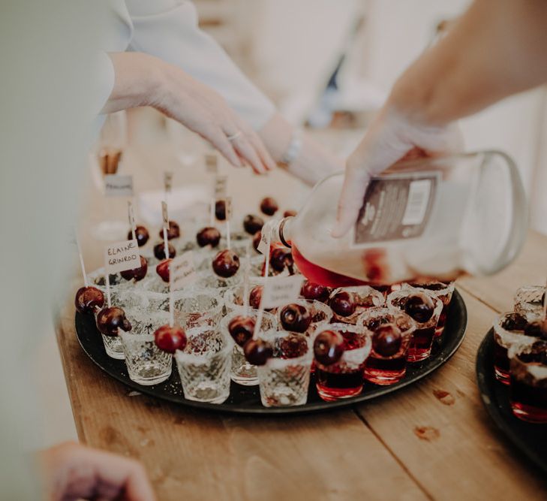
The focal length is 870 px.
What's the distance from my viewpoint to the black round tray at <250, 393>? 777mm.
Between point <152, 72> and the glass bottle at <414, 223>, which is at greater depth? Point <152, 72>.
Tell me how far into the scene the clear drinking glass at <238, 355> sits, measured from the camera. 796mm.
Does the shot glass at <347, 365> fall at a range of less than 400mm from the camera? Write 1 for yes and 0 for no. 0
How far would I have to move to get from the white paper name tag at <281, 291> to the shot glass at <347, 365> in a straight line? 87mm.
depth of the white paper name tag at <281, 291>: 731mm.
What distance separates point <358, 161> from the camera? 728mm.
